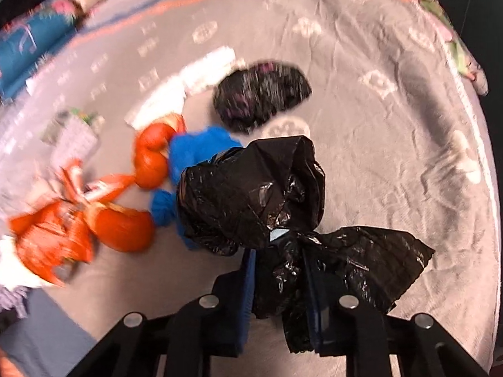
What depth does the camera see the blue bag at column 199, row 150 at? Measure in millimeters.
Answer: It's 192 millimeters away.
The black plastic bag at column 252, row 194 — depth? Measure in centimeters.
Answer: I'd estimate 11.9 centimeters.
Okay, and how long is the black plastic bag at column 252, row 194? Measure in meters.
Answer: Around 0.083 meters long.
